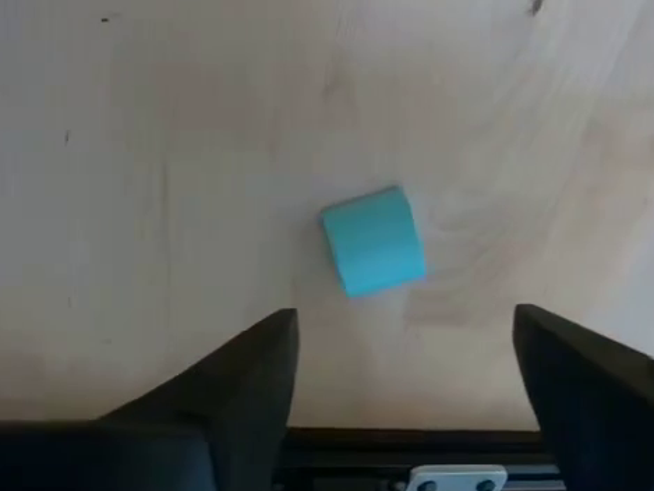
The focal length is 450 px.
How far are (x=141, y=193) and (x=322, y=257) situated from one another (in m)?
0.065

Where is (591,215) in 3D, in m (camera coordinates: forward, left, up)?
(0.171, -0.104, 0.012)

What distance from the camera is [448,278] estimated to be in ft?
0.587

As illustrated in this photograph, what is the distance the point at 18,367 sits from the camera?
181mm

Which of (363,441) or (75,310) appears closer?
(75,310)

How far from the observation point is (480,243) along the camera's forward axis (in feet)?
0.564

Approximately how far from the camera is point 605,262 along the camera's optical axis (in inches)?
7.19

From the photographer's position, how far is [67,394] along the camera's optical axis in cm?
18.9

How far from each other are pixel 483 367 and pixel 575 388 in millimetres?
140

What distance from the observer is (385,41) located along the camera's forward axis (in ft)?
0.441

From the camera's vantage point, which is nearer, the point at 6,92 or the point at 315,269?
the point at 6,92

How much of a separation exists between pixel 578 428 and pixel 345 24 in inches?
4.63

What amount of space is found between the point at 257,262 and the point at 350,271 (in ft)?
0.119

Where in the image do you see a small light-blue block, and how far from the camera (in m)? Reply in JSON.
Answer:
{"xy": [374, 240], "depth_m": 0.152}

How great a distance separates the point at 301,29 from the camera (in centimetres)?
13.1

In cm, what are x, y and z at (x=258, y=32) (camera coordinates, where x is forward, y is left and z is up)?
(13.1, 1.9, 6.1)

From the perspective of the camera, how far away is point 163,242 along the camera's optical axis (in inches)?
6.31

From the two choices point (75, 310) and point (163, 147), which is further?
point (75, 310)
